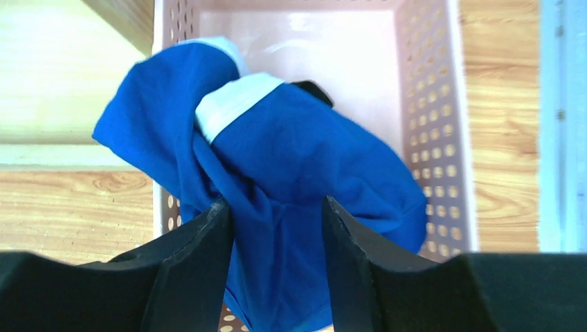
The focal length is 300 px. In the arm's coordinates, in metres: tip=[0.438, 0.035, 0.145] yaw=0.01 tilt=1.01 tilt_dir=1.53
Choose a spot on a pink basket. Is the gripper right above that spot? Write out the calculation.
Pink basket: pixel (376, 48)
Going straight down, the gripper lands at: (278, 203)
Error right in the picture ≈ 0.097 m
Error up in the picture ≈ 0.151 m
Picture right, in the arm's axes = (cos(yaw), sin(yaw)) = (cos(0.01), sin(0.01)) = (1.000, 0.010)
Picture up, in the arm's axes = (-sin(yaw), cos(yaw)) = (-0.010, 1.000)
Move = error right · picture right + error up · picture up = 0.097 · (1.000, 0.010) + 0.151 · (-0.010, 1.000) = (0.095, 0.152) m
Target = tip + move = (0.438, 0.035) + (0.095, 0.152) = (0.533, 0.187) m
Distance to move = √(0.095² + 0.152²) = 0.179 m
Lined up (within 0.02 m)? 0.179 ≥ 0.02, so no
